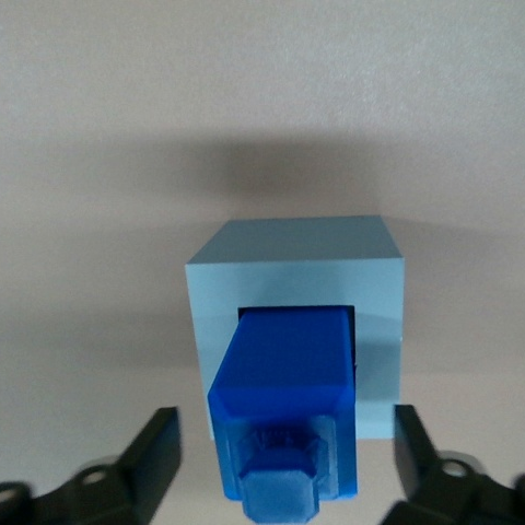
### Is the small bright-blue plastic block at 281,398 higher or lower than the gripper's aim point in the wrist camera, and by what distance? Measure in millimetres. Return JSON. Use signs: + is up.
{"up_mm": 16}

